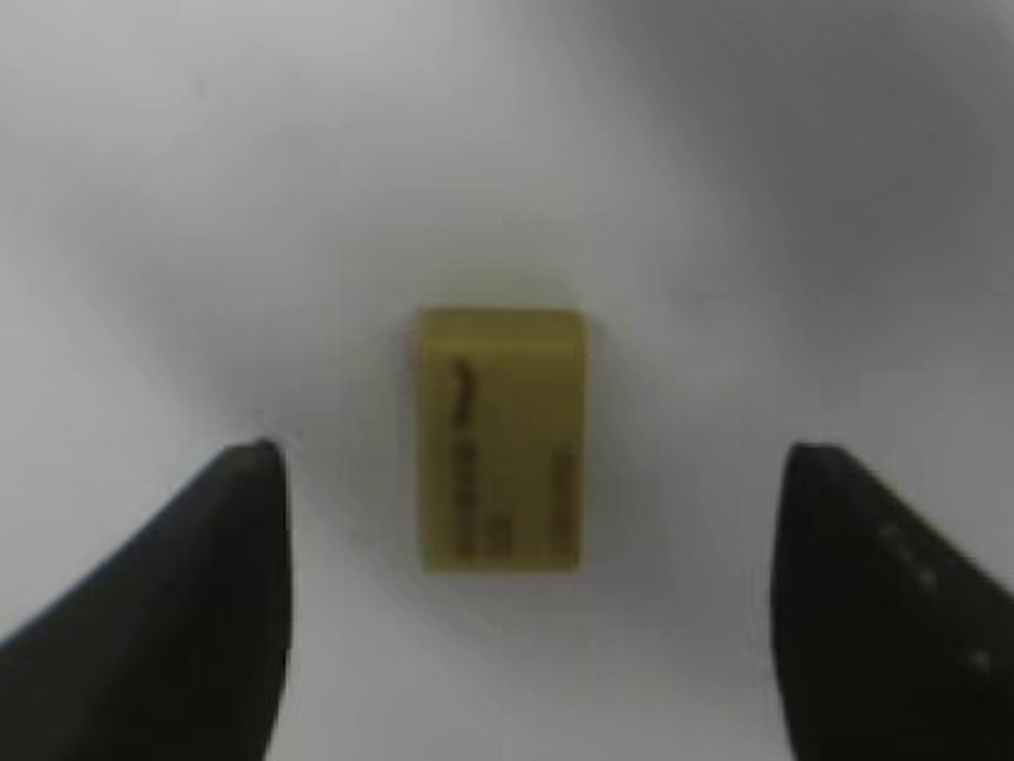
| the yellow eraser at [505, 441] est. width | 0.021 m |
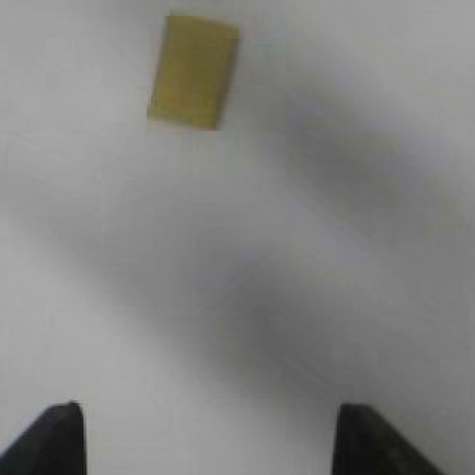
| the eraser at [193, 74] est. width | 0.024 m |
